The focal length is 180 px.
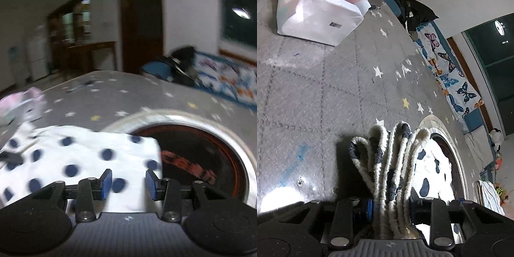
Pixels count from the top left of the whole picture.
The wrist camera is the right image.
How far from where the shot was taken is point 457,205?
0.095 m

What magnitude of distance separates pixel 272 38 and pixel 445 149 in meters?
0.403

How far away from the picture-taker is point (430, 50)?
165.6cm

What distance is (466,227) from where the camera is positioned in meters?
0.068

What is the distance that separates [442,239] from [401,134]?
0.090 m

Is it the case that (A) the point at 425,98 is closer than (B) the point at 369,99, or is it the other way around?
(B) the point at 369,99

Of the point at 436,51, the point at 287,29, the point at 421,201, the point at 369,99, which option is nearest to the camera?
the point at 421,201

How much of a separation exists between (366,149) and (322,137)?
0.135 feet

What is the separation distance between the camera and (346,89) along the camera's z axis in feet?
0.625

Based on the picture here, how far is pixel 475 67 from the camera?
7.202 ft

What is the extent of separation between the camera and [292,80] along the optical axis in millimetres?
136

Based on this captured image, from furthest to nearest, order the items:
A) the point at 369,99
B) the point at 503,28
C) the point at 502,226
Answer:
the point at 503,28, the point at 369,99, the point at 502,226

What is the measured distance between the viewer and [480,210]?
0.259 feet

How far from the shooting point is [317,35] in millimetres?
162

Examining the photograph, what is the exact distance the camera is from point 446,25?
5.565 feet

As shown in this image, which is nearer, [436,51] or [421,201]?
[421,201]

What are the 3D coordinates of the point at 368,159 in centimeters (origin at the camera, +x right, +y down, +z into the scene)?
(-1.3, 2.3, 12.9)

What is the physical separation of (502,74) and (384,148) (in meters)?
3.002

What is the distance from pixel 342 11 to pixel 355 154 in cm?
14.0

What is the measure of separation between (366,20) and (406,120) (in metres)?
0.219

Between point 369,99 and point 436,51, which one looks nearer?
point 369,99

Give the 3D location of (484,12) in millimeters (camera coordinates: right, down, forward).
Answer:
(1071, -1350, 1444)

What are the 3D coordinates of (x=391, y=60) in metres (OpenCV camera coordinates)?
(0.010, -0.132, 0.324)
